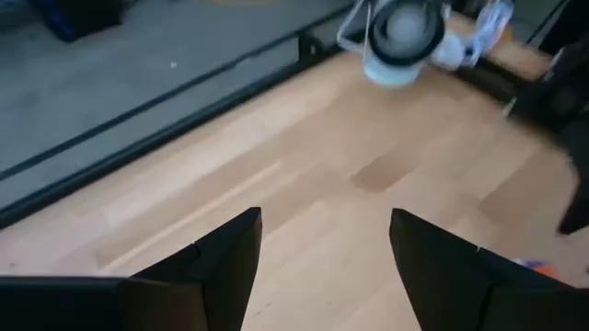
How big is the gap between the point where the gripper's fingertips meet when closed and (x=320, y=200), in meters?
0.322

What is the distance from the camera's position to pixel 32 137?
1.816 metres

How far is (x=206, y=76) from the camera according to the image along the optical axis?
2.119m

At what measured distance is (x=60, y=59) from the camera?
229.0cm

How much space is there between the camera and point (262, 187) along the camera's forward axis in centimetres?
44.8

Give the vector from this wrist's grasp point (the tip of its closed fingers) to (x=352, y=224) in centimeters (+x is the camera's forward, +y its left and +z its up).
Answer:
(29.6, -6.6, -5.8)

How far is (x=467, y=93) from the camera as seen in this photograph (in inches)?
21.25

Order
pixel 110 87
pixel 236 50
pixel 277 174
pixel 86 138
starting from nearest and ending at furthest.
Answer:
pixel 277 174, pixel 86 138, pixel 110 87, pixel 236 50

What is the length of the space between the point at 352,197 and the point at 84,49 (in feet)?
9.251

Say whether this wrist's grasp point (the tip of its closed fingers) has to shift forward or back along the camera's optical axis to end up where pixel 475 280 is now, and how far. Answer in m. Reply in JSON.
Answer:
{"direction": "back", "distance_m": 0.048}

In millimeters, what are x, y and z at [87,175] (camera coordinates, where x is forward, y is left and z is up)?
(459, 325, -10)

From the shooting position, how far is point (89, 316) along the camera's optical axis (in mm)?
36

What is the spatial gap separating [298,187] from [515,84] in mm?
432

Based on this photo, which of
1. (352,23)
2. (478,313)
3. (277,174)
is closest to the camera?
(478,313)

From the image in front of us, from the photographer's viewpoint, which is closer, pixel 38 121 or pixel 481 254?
pixel 481 254

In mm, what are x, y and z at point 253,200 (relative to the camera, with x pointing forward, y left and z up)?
(435, 64, -47)

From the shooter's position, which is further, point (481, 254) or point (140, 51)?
point (140, 51)

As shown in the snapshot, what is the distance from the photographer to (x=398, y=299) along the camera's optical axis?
347mm

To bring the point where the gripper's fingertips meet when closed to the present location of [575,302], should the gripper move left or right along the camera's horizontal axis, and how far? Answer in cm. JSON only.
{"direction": "right", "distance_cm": 2.9}

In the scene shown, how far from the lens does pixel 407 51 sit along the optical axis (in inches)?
18.78

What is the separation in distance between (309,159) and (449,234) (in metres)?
0.394

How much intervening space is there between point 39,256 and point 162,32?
2558 millimetres

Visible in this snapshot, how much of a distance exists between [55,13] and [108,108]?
0.952 m

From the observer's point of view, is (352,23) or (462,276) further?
(352,23)

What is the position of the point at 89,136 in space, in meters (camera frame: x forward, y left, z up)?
(1.804, 1.268, 0.196)

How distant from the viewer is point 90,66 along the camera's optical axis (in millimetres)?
2225

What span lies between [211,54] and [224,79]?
0.344 metres
